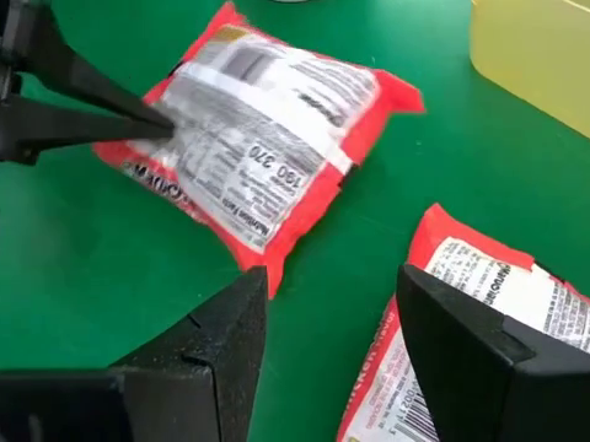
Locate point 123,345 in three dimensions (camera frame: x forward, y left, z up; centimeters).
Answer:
(21.0, 8.8, -6.4)

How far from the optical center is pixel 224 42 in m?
0.219

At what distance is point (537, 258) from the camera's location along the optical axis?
0.179 meters

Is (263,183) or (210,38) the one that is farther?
(210,38)

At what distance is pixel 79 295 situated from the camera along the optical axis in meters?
0.226

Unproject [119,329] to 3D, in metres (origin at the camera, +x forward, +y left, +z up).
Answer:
(0.213, 0.092, -0.057)

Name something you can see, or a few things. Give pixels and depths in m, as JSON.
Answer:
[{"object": "red-white packet", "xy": [271, 141], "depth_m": 0.183}]

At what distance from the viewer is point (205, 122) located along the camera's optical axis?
0.672ft

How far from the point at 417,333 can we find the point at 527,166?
14.1cm

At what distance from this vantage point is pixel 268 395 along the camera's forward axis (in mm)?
185

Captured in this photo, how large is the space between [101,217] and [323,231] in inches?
5.29

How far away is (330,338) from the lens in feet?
0.614

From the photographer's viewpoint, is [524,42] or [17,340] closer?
[524,42]

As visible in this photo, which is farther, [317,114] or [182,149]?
[182,149]

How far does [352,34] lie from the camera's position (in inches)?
9.82

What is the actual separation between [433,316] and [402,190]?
12.5 centimetres

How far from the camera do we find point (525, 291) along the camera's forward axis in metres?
0.149
